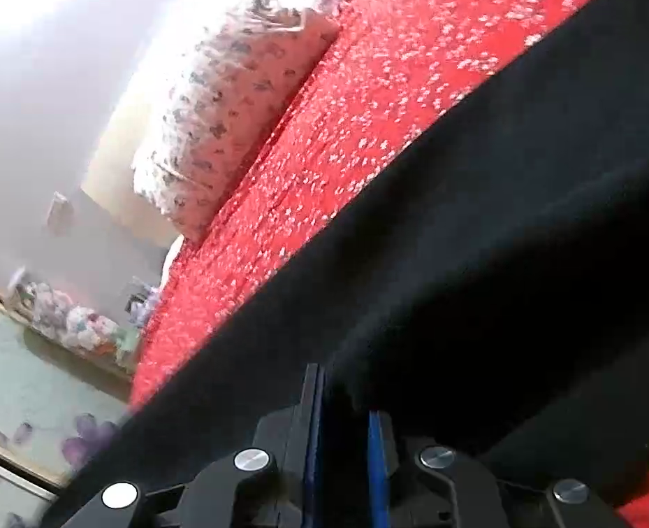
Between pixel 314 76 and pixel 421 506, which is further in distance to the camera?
pixel 314 76

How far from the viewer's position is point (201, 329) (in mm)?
637

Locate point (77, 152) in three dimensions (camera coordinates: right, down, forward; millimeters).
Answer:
(-1147, -512, 1720)

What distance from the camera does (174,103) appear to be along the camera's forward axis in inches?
40.65

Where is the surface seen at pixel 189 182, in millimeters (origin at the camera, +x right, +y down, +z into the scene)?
(-351, -210, 1077)

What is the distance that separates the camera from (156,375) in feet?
2.67

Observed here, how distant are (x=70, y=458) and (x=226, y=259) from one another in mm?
1605

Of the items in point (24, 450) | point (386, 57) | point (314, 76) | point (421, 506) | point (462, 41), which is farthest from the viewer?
point (24, 450)

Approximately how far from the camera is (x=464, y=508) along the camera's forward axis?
0.06 meters

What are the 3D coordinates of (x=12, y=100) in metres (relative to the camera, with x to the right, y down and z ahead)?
(-1.503, -0.780, 1.560)

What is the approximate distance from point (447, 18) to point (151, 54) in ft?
5.12

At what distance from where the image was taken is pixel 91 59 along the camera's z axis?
5.069 feet

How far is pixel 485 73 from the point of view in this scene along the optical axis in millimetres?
233

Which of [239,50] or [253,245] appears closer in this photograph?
[253,245]

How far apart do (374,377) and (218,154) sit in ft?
3.34

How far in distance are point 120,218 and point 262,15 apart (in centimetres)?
122.5

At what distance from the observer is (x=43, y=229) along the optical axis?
6.095 ft

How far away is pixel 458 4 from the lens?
338 millimetres

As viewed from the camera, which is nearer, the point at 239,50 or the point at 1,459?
the point at 239,50

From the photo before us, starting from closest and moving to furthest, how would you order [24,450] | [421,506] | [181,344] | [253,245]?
[421,506], [253,245], [181,344], [24,450]

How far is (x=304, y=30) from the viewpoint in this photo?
3.007 feet

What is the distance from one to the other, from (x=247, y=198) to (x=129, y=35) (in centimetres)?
127.4

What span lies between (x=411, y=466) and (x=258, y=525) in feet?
0.10
